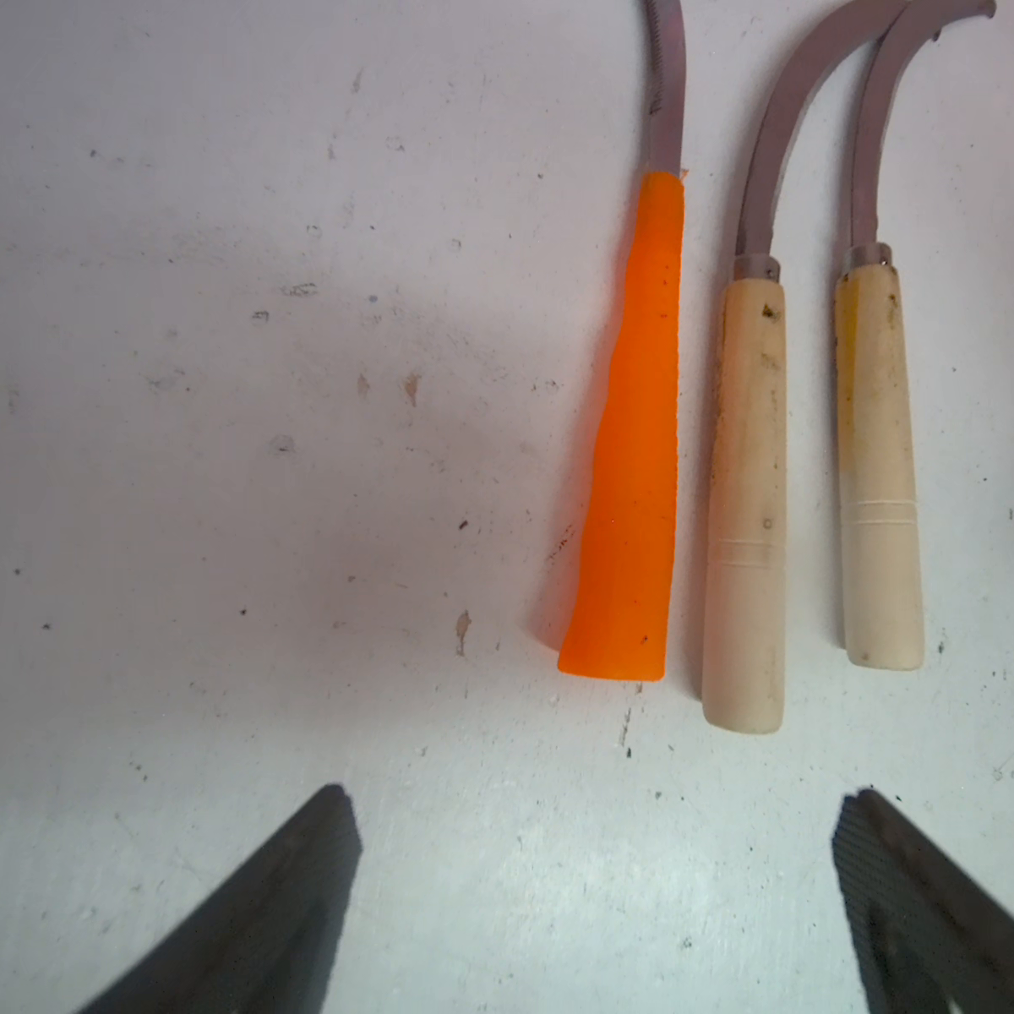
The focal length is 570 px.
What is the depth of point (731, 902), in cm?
17.7
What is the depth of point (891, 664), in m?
0.18
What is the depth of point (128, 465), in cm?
12.9
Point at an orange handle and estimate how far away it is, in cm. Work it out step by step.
Position in the image: (633, 458)
Endpoints: (610, 678), (657, 172)
Apparent span = √((657 - 610)² + (678 - 172)²) = 508 px
Real span ≈ 14.2 cm
Distance from the camera = focal length × real span / apparent span = 570 × 14.2 / 508 = 15.9 cm
